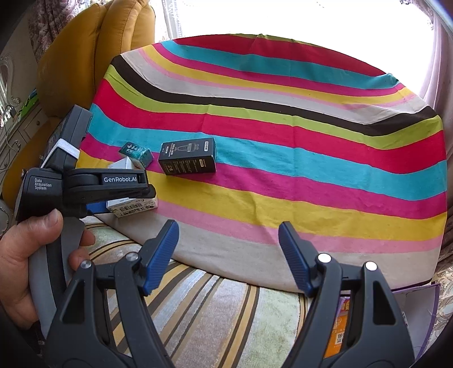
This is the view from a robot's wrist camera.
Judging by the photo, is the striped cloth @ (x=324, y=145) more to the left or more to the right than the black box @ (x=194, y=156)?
Right.
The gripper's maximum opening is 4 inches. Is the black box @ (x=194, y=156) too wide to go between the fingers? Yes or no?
No.
